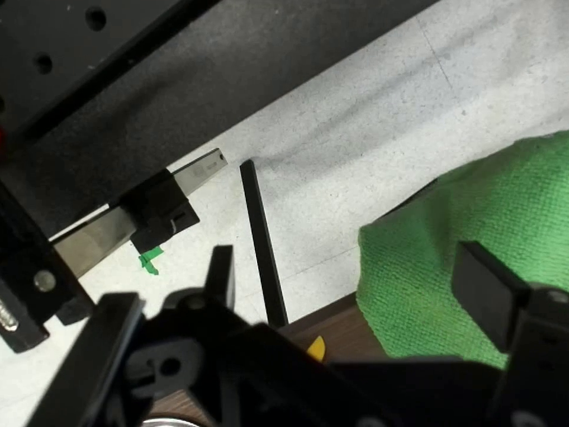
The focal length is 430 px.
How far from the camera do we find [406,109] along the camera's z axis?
90.9cm

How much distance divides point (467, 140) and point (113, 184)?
0.862 metres

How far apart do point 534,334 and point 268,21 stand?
0.117m

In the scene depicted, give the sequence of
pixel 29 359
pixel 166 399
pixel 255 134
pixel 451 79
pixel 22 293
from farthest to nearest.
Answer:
pixel 29 359 → pixel 255 134 → pixel 451 79 → pixel 166 399 → pixel 22 293

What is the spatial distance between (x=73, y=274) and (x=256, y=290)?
95.7cm

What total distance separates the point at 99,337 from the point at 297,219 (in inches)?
37.18

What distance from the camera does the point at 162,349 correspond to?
0.110 metres

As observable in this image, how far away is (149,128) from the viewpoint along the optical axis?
0.537 feet

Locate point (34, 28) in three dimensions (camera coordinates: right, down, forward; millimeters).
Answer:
(-85, -63, 146)

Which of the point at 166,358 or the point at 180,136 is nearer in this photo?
the point at 166,358

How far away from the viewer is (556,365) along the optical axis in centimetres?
8.6

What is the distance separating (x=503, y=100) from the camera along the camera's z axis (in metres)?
0.859

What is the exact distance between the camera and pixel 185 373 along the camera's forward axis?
0.378ft

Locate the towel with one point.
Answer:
(552, 220)

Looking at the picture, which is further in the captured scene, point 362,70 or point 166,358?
point 362,70

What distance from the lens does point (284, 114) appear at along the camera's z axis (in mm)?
977

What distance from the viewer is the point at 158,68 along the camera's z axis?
0.505 ft

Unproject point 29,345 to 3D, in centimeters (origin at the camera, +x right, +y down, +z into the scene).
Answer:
(-8.7, 4.5, 14.7)
